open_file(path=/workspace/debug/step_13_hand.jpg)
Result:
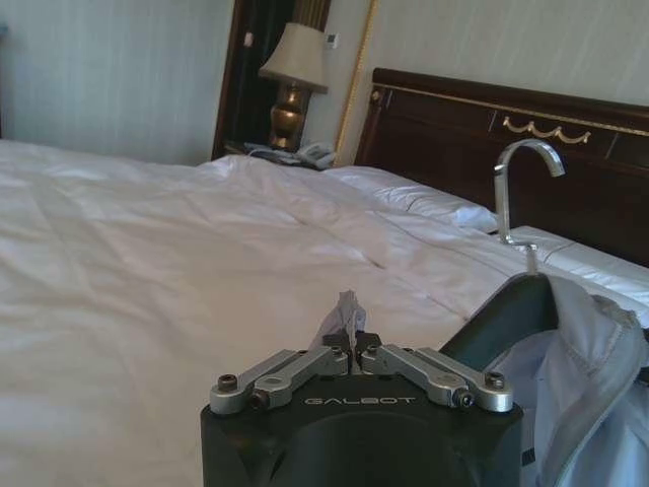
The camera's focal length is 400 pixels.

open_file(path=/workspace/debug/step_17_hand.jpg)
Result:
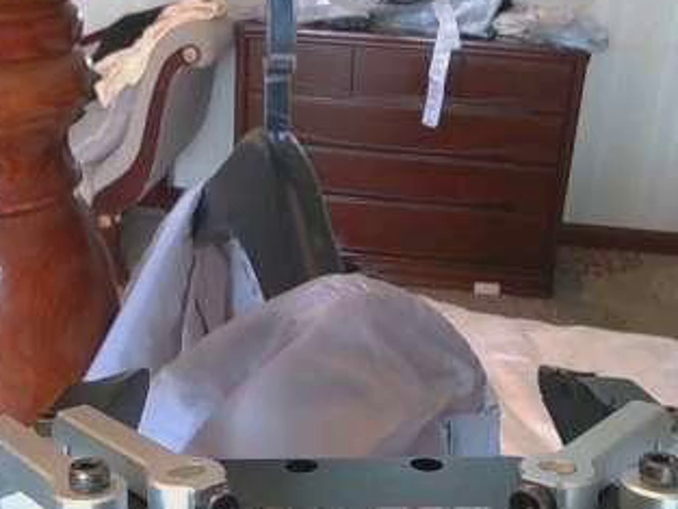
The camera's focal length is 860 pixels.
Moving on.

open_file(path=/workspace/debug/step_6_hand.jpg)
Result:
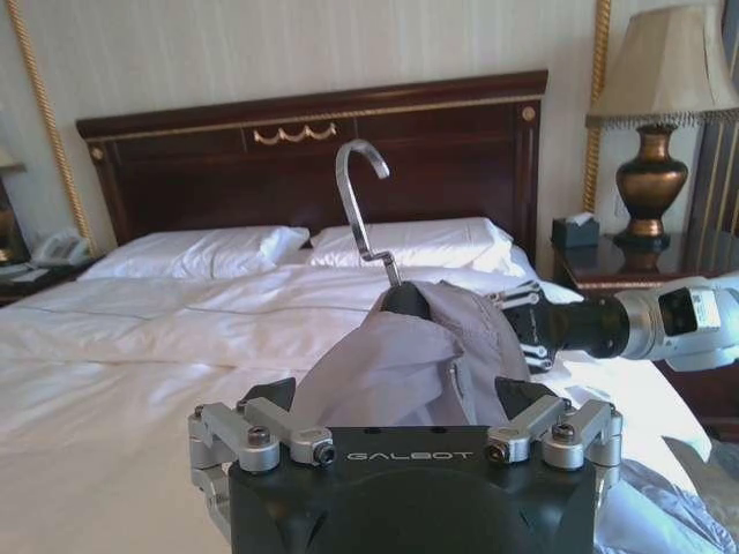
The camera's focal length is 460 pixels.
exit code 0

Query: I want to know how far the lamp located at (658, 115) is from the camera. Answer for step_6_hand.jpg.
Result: It's about 1.316 metres away.
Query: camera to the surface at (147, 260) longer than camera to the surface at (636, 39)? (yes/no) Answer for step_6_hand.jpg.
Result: yes
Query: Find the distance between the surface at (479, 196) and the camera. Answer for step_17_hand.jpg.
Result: 2.993 metres or so.
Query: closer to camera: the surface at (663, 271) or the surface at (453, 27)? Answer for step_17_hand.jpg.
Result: I'd say the surface at (453, 27).
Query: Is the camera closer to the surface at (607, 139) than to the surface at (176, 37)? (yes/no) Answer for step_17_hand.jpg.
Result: no
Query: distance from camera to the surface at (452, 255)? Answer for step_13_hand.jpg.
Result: About 0.979 metres from the camera.
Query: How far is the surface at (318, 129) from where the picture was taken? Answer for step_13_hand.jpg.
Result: The depth is 2.666 metres.
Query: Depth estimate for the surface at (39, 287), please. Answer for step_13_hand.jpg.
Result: Looks like 0.538 metres.
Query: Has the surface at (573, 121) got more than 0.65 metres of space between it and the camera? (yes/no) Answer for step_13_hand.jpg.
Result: yes
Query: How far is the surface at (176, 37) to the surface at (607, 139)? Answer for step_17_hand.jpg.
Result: The distance is about 1.755 metres.
